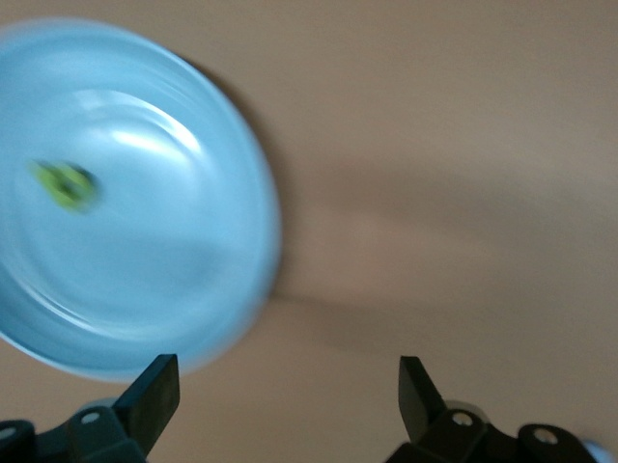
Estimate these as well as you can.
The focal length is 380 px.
From the image, the width of the green letter is estimated at 2.2 centimetres.
In real life, the green letter is about 3.2 centimetres long.
Judging by eye, the green letter is 21.6 centimetres from the camera.
